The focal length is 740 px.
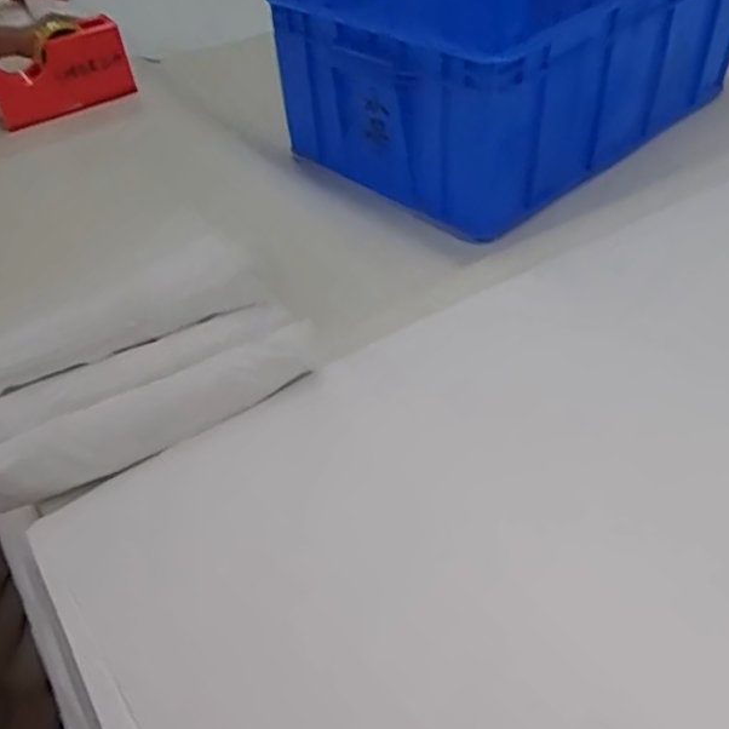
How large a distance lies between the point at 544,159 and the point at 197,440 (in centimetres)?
50.8

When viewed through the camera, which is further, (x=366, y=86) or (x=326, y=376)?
(x=366, y=86)

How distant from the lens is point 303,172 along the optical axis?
1025 millimetres

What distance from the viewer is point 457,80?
750 mm

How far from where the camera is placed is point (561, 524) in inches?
26.10

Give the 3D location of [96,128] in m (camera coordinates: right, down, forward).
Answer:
(-0.392, -0.343, 1.071)

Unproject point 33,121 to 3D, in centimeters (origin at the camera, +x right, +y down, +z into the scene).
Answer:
(-48.5, -35.5, 106.9)

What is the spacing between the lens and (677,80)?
963 mm

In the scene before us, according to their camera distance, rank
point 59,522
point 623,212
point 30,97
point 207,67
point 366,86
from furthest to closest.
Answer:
point 207,67 > point 30,97 > point 366,86 > point 623,212 > point 59,522

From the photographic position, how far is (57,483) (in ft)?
1.738

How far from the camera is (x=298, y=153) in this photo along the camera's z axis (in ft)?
3.357

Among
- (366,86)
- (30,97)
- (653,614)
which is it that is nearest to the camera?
(653,614)

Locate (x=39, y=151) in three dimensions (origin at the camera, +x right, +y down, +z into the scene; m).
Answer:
(-0.465, -0.303, 1.043)

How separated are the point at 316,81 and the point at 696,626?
699 mm

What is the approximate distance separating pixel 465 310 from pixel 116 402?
32.9 cm

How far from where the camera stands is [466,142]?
0.807 metres

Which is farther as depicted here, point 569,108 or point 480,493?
point 569,108

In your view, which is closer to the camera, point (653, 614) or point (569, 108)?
point (653, 614)

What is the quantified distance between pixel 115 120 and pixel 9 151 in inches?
6.20

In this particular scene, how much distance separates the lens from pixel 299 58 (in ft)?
2.895

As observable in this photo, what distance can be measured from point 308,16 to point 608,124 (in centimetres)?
37.3

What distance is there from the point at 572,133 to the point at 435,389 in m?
0.372

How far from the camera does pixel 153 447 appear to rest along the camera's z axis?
1.830ft
